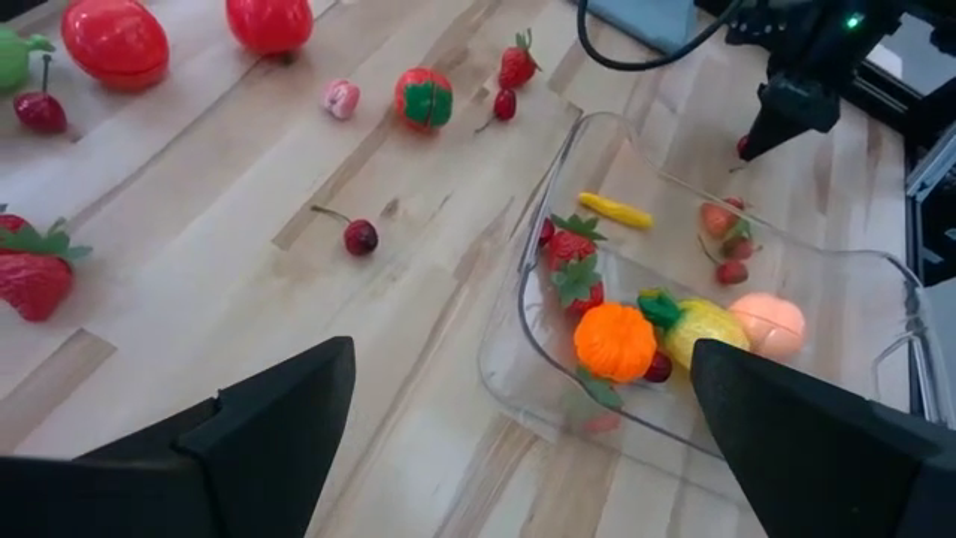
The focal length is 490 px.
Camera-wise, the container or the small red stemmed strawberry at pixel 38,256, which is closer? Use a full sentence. Of the container and the small red stemmed strawberry at pixel 38,256, nearest the camera position is the small red stemmed strawberry.
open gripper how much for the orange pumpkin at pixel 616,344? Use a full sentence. Side to side, the width of the orange pumpkin at pixel 616,344 is about 5.0 cm.
